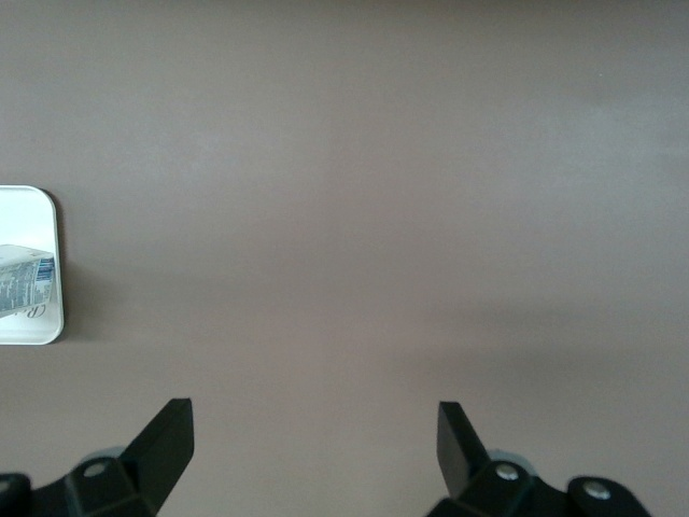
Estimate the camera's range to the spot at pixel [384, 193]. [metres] 0.561 m.
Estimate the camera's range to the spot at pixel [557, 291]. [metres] 0.575 m.
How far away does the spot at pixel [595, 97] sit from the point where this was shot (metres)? 0.541 m.
